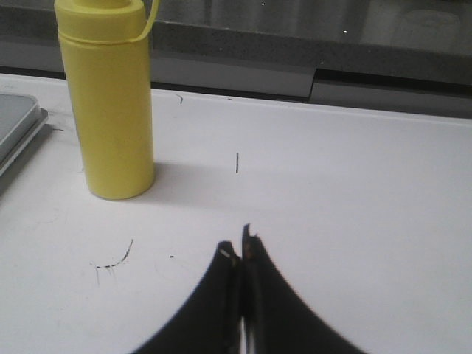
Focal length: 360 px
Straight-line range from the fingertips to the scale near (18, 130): 32.4 centimeters.
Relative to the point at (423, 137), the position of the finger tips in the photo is lower.
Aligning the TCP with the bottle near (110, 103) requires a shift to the left.
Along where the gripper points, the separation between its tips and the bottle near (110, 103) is 17.3 centimeters.
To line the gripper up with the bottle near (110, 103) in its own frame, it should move 9.6 centimeters left and 2.1 centimeters up.
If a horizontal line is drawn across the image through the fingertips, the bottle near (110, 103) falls above it.
